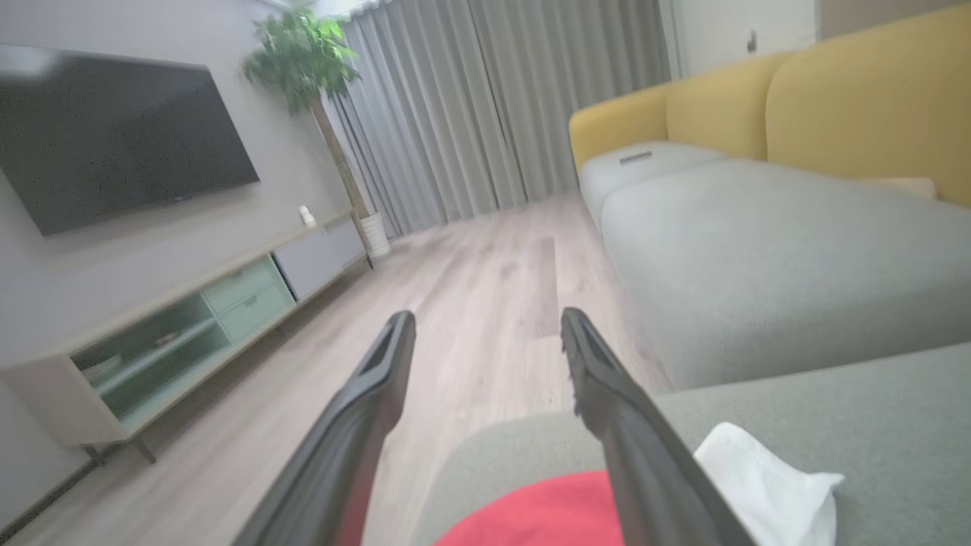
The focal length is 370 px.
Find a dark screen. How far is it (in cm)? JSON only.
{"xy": [114, 136], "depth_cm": 164.3}
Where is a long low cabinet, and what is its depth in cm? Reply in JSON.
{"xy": [190, 327], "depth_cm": 165.8}
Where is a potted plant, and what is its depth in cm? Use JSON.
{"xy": [303, 61], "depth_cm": 271.1}
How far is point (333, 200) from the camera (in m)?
3.353
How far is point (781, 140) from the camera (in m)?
1.261
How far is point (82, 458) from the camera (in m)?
1.376
